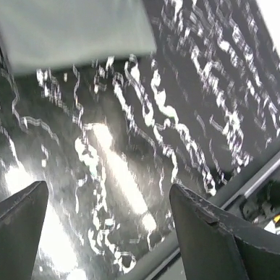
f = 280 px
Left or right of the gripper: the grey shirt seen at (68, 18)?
Left.
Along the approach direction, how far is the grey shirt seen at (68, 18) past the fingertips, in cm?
29.8 centimeters.
